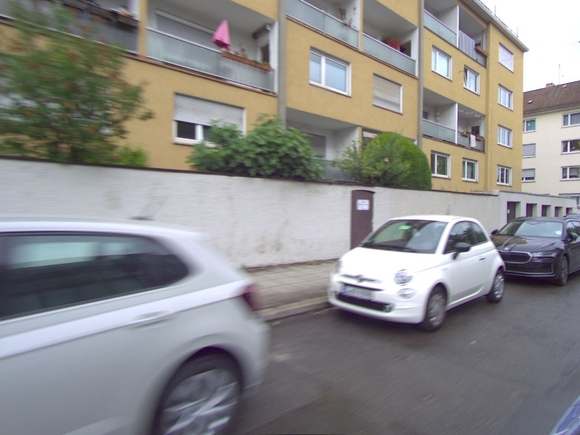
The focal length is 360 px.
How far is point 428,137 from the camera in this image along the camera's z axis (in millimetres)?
19085

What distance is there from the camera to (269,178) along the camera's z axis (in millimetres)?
8404

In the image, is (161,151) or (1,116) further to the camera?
(161,151)

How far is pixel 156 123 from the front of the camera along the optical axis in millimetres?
9979

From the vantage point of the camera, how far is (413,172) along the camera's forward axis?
13.0m

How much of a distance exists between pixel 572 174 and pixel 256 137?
44.9 meters

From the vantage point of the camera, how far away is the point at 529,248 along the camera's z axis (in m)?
7.61

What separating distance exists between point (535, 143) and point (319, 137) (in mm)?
38355

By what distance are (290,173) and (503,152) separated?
75.3ft

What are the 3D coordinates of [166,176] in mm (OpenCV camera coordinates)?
(-2336, -745, 6907)

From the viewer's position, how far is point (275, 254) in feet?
28.3

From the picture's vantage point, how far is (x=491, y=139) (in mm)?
23880

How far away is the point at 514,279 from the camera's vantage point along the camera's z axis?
8061 millimetres

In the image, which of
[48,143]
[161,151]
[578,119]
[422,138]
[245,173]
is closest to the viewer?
[48,143]

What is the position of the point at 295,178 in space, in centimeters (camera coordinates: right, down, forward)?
(15, -93, 892)

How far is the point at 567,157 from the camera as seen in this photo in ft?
129

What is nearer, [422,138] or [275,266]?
[275,266]

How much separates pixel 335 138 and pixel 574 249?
10462 mm

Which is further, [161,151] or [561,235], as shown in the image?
[161,151]

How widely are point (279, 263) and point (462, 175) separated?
57.1ft

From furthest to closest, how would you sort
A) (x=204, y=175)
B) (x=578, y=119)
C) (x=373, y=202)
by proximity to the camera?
(x=578, y=119) → (x=373, y=202) → (x=204, y=175)

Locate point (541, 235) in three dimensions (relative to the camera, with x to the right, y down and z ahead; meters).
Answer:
(5.84, 0.39, 8.11)

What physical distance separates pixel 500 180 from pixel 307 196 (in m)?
22.1
